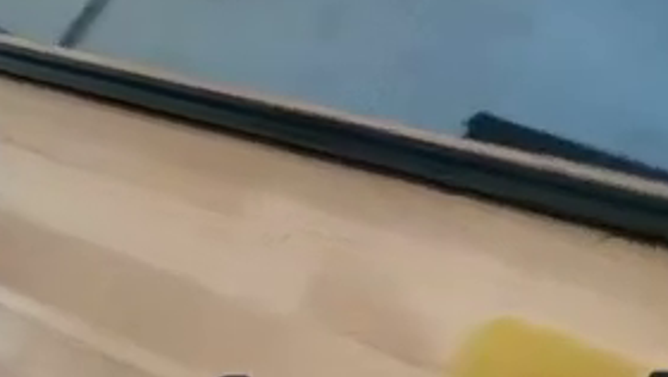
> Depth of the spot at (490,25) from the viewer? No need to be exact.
1.6 m
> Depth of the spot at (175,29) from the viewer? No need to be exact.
2.0 m
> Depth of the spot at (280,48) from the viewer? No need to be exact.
1.8 m
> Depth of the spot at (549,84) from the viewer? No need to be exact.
1.5 m
